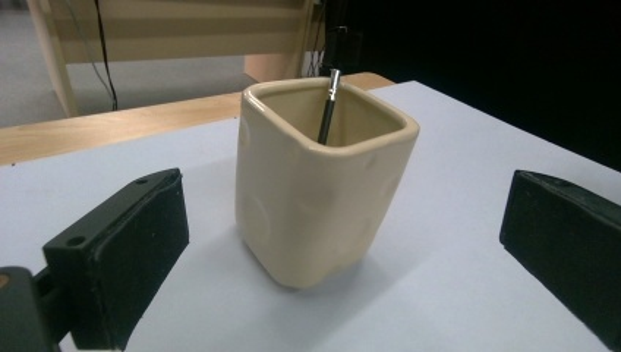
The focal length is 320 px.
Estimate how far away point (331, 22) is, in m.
1.456
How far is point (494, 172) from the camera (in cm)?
38.0
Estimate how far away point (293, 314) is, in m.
0.194
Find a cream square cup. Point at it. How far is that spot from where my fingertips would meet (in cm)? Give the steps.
Where the fingertips would meet: pixel (338, 181), depth ≈ 11.2 cm
Cream square cup: pixel (315, 188), depth ≈ 15.1 cm
Forward = object depth - fingertip depth = 15.1 - 11.2 = 3.9 cm
Right of the fingertips ≈ -0.7 cm
Down from the fingertips ≈ 0.4 cm
Distance = √(forward² + right² + down²) = √(3.9² + (-0.7)² + 0.4²) = 4.0 cm
